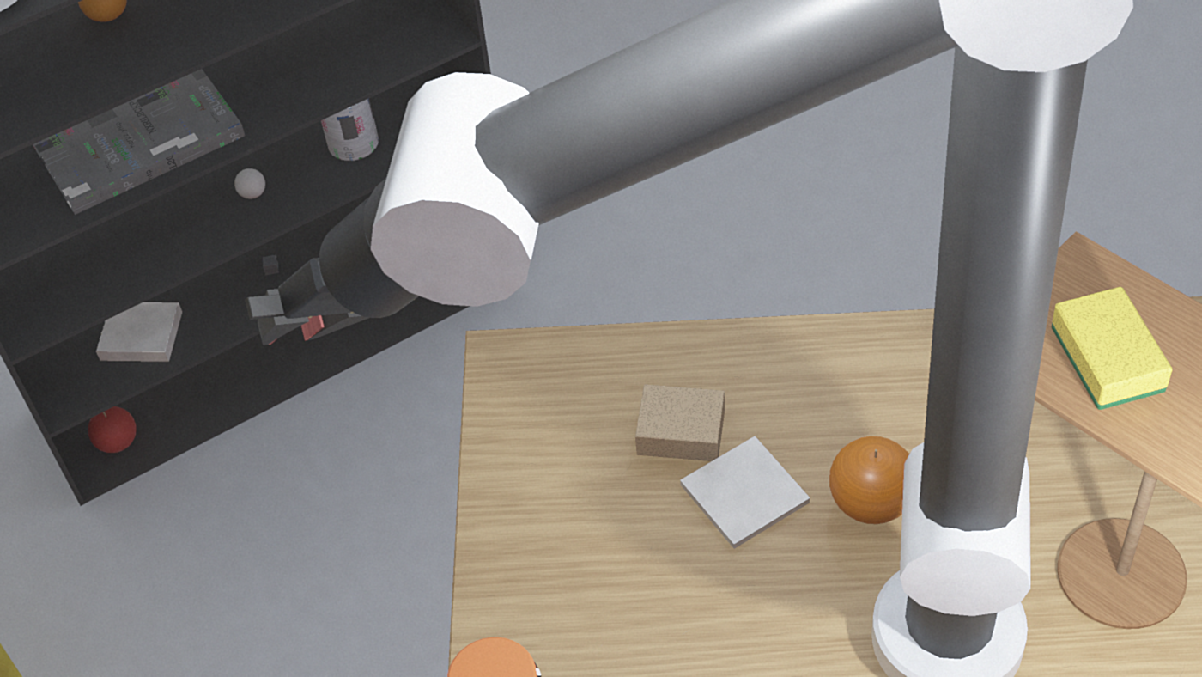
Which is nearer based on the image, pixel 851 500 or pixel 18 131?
pixel 851 500

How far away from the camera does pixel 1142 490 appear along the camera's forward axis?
151.8cm

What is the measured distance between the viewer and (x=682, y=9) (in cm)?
331.6

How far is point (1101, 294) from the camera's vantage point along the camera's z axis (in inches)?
56.29

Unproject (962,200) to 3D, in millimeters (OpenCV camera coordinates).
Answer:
(223, -85, 1127)

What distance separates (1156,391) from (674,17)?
2024mm

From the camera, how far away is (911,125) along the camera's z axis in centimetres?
309.5

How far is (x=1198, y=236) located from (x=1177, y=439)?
1.625 metres

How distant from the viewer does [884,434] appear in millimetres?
1742

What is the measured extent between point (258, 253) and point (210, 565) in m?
0.478

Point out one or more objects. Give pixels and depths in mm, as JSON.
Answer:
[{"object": "box", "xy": [680, 423], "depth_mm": 1727}]

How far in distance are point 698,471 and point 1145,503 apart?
41.1cm

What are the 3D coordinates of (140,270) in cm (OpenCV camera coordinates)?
(-64.1, -9.5, 254.1)

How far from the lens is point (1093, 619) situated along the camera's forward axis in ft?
5.251

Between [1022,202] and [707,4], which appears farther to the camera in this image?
[707,4]

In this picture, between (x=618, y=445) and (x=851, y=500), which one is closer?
(x=851, y=500)

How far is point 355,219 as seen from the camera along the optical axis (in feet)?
3.958

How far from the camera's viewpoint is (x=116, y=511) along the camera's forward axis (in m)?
2.712
